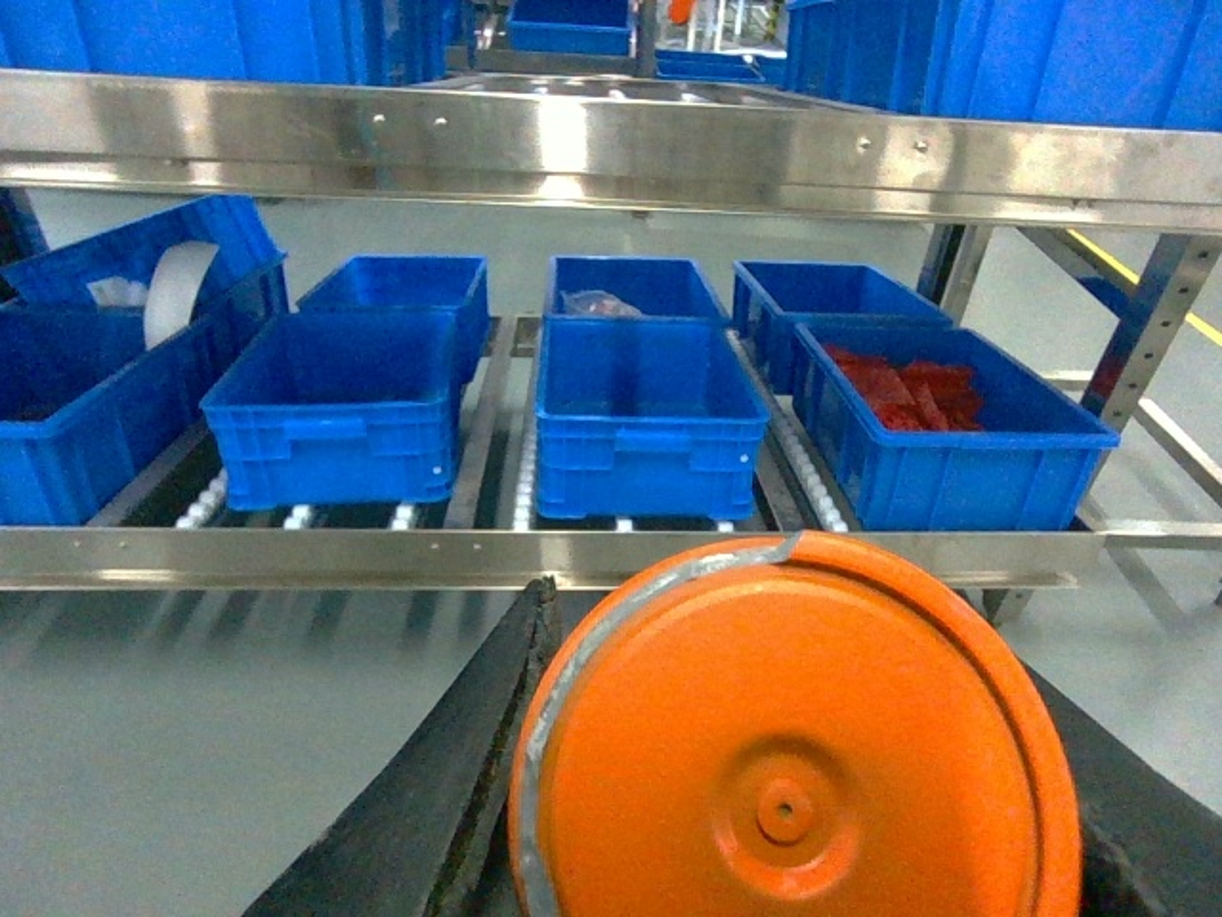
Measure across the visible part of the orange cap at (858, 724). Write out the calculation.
Actual size ~ 4.5 cm
Edge pixels: (524, 724), (1053, 724)
Size in the image = 1053 - 524 = 529 px
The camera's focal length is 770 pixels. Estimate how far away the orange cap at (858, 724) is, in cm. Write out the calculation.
Distance from the camera = focal length * actual size / size in the image = 770 * 4.5 / 529 = 6.6 cm
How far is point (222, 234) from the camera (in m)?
1.52
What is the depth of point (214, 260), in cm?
143.0
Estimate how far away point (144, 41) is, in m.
0.68
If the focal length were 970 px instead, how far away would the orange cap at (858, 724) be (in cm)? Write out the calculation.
Distance from the camera = focal length * actual size / size in the image = 970 * 4.5 / 529 = 8.3 cm
